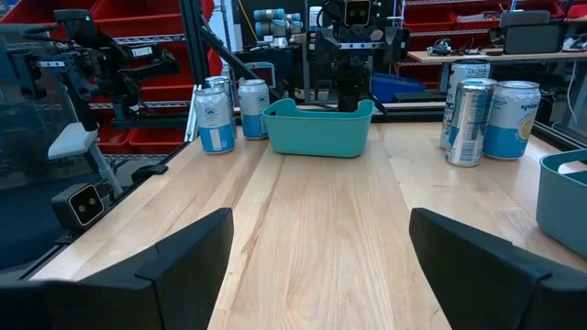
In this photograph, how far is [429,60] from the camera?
250.5 centimetres

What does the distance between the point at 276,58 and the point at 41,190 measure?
207.3 centimetres

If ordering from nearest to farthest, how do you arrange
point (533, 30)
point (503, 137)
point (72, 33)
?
point (503, 137) < point (72, 33) < point (533, 30)

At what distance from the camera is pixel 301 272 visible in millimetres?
303

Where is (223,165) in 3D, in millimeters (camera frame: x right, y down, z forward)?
(-131, -3, 553)

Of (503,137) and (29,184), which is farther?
(29,184)

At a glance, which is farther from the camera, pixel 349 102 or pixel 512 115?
pixel 349 102

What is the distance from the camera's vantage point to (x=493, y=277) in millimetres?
68

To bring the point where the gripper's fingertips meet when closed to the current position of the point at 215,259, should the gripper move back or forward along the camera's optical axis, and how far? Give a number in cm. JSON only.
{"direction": "back", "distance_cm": 2.0}

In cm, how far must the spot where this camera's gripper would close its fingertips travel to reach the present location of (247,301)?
20.4

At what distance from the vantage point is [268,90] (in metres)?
0.640

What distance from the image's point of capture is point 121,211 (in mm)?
428

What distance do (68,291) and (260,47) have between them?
2919 millimetres

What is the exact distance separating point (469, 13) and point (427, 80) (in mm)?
802

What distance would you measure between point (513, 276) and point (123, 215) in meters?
0.459

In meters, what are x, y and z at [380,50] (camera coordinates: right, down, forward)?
(0.153, -0.206, 0.524)

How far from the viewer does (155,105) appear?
1.808 m

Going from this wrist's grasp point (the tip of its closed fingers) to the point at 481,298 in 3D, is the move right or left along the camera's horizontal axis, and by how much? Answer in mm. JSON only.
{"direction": "right", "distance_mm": 35}

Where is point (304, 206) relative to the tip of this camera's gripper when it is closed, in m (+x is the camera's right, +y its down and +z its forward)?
(0.005, 0.037, 0.304)

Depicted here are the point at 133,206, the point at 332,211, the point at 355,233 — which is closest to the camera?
the point at 355,233

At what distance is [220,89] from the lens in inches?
22.36

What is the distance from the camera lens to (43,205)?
1.060 metres

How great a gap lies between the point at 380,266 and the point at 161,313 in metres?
0.279

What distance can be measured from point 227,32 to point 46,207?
6.084 ft

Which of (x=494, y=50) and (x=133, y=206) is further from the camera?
(x=494, y=50)

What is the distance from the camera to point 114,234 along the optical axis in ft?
1.242

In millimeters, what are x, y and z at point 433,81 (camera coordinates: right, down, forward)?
(1396, -858, 2952)
